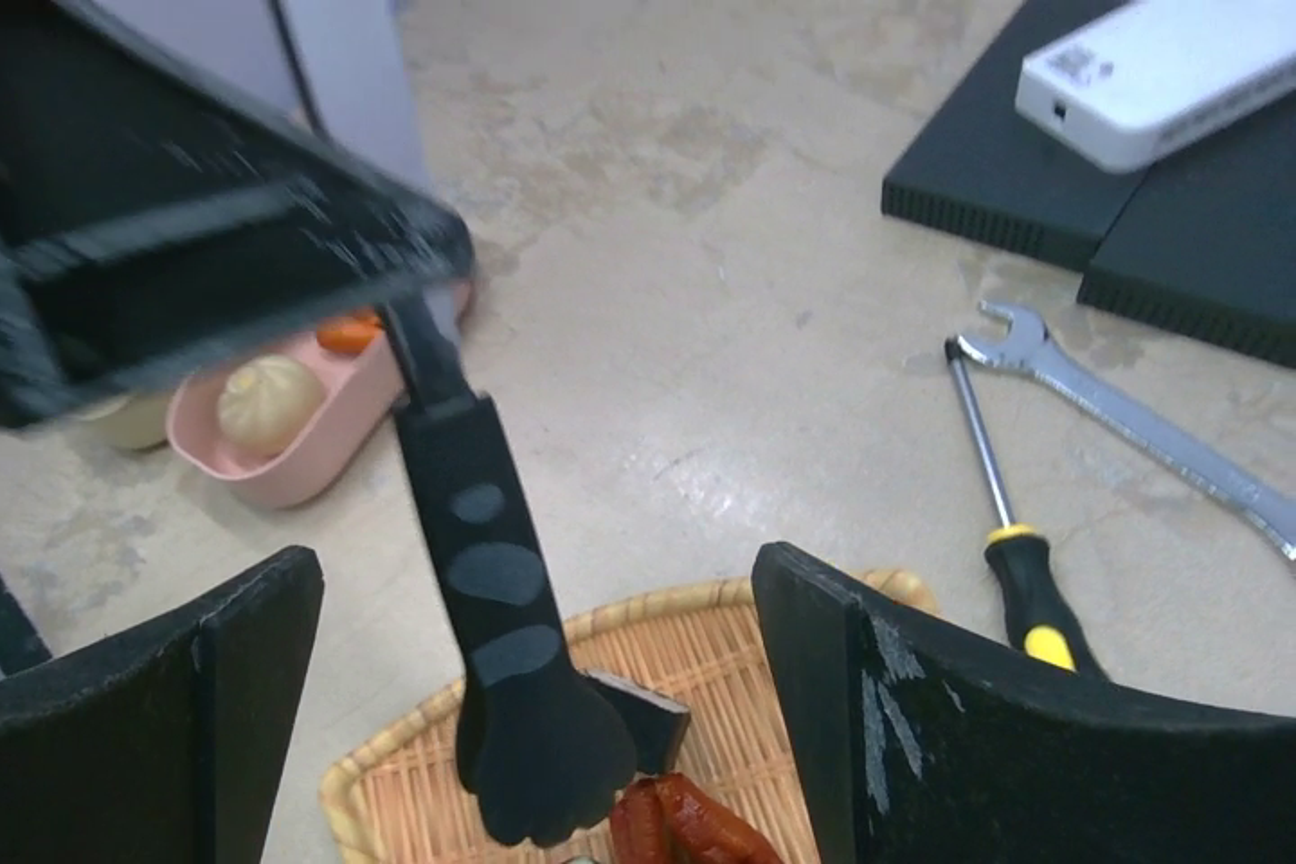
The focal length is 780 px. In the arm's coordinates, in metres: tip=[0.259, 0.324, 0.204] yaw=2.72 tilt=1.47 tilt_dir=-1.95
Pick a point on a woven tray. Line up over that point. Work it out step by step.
Woven tray: at (677, 638)
Going straight down, the gripper lands at: (680, 772)
Gap right in the picture: about 0.001 m
Gap up in the picture: about 0.053 m
Picture right, in the arm's axes = (cos(yaw), sin(yaw)) = (cos(2.72), sin(2.72)) = (-0.912, 0.409)
Picture up, in the arm's axes = (-sin(yaw), cos(yaw)) = (-0.409, -0.912)
Move = gap right * picture right + gap up * picture up = 0.001 * (-0.912, 0.409) + 0.053 * (-0.409, -0.912) = (-0.023, -0.048) m
New position = tip + move = (0.259, 0.324) + (-0.023, -0.048) = (0.236, 0.276) m
Distance to move = sqrt((-0.023)^2 + (-0.048)^2) = 0.053 m
Already lined up (within 0.02 m)? 0.053 >= 0.02, so no
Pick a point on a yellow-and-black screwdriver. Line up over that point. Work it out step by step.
Yellow-and-black screwdriver: at (1044, 630)
Going straight down, the gripper lands at: (680, 772)
Gap right in the picture: about 0.125 m
Gap up in the picture: about 0.037 m
Picture right, in the arm's axes = (cos(yaw), sin(yaw)) = (cos(2.72), sin(2.72)) = (-0.912, 0.409)
Picture up, in the arm's axes = (-sin(yaw), cos(yaw)) = (-0.409, -0.912)
Move = gap right * picture right + gap up * picture up = 0.125 * (-0.912, 0.409) + 0.037 * (-0.409, -0.912) = (-0.129, 0.017) m
New position = tip + move = (0.259, 0.324) + (-0.129, 0.017) = (0.130, 0.341) m
Distance to move = sqrt((-0.129)^2 + 0.017^2) = 0.130 m
Already lined up (within 0.02 m)? 0.130 >= 0.02, so no
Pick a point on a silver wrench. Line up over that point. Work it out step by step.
Silver wrench: at (1028, 355)
Going straight down, the gripper lands at: (680, 772)
Gap right in the picture: about 0.163 m
Gap up in the picture: about 0.161 m
Picture right, in the arm's axes = (cos(yaw), sin(yaw)) = (cos(2.72), sin(2.72)) = (-0.912, 0.409)
Picture up, in the arm's axes = (-sin(yaw), cos(yaw)) = (-0.409, -0.912)
Move = gap right * picture right + gap up * picture up = 0.163 * (-0.912, 0.409) + 0.161 * (-0.409, -0.912) = (-0.215, -0.080) m
New position = tip + move = (0.259, 0.324) + (-0.215, -0.080) = (0.044, 0.244) m
Distance to move = sqrt((-0.215)^2 + (-0.080)^2) = 0.229 m
Already lined up (within 0.02 m)? 0.229 >= 0.02, so no
